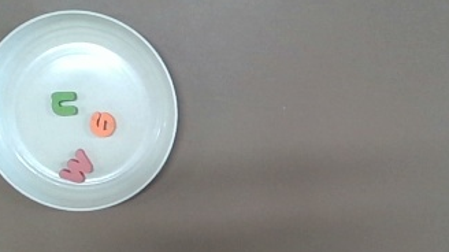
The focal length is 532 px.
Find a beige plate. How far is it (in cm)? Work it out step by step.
Position in the image: (37, 153)
Opposite edges: (77, 11), (77, 211)
Apparent size = 211 − 11 = 200 px
Physical size ≈ 19.8 cm
Distance = focal length × physical size ÷ apparent size = 532 × 19.8 ÷ 200 = 52.7 cm
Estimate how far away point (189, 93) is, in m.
0.543
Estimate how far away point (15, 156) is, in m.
0.539
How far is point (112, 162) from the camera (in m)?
0.546
